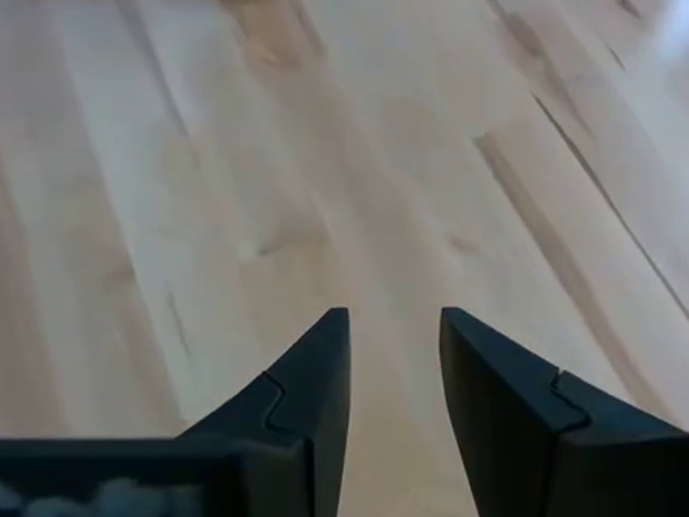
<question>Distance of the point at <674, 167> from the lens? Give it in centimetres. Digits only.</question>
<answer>25</answer>
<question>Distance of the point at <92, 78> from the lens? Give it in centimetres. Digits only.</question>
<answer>27</answer>
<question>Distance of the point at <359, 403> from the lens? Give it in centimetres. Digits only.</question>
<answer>21</answer>
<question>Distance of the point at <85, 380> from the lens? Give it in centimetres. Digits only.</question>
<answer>22</answer>
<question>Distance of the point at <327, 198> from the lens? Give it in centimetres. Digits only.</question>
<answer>25</answer>
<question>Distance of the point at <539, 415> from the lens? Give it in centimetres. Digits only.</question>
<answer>6</answer>
